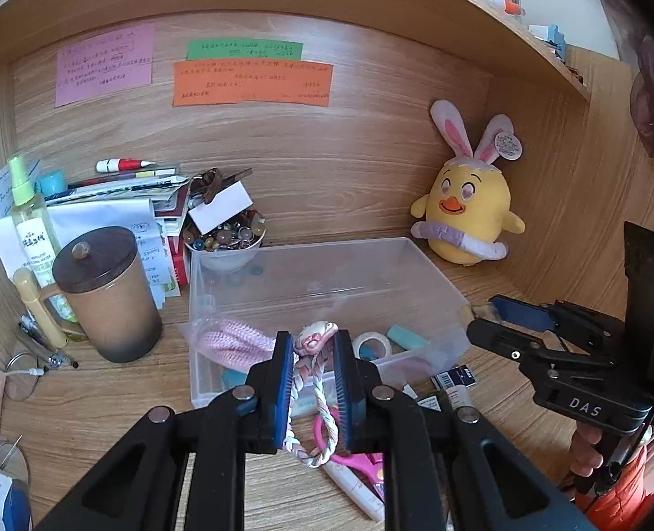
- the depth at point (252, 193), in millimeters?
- It's 384 mm away.
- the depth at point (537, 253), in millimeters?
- It's 376 mm away.
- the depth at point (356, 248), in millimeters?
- It's 325 mm away.
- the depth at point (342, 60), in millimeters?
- It's 309 mm away.
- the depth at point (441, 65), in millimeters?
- It's 348 mm away.
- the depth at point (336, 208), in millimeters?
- It's 453 mm away.
